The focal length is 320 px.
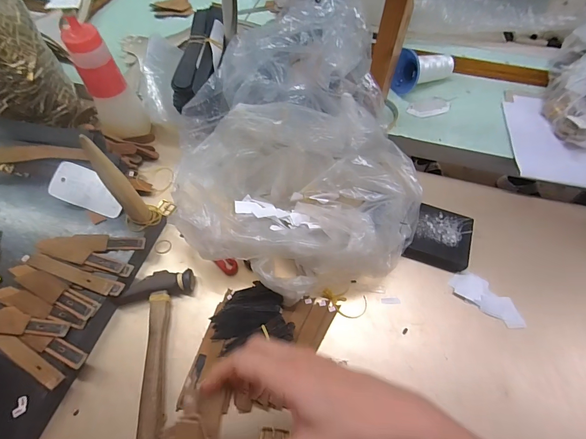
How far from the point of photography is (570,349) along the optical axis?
382 mm

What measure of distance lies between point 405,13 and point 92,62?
410 millimetres

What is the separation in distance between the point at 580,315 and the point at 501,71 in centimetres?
42.6

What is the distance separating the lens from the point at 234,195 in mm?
457

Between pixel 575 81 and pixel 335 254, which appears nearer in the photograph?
pixel 335 254

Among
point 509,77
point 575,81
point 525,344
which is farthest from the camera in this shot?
point 509,77

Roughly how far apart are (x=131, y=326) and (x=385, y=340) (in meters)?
0.307

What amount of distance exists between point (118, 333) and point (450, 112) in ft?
1.966

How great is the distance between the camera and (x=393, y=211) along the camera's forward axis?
15.45 inches

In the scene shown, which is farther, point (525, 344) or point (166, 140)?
point (166, 140)

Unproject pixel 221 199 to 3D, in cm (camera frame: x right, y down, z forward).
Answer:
(-10.2, -2.9, 46.2)

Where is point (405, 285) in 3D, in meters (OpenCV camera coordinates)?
(0.147, 0.086, 0.422)

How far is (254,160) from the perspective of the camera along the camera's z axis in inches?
17.43

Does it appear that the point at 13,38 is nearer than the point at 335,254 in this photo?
No

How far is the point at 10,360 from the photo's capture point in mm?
346

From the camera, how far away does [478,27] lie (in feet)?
1.883

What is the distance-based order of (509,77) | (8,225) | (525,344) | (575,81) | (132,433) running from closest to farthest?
(132,433), (525,344), (8,225), (575,81), (509,77)

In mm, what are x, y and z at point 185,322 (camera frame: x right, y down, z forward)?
(-132, 126, 397)

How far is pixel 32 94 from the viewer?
0.495m

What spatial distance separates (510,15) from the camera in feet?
1.885

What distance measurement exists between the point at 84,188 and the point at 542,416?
2.015ft

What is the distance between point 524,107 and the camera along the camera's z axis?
55.1cm

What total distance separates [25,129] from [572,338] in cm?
81.6
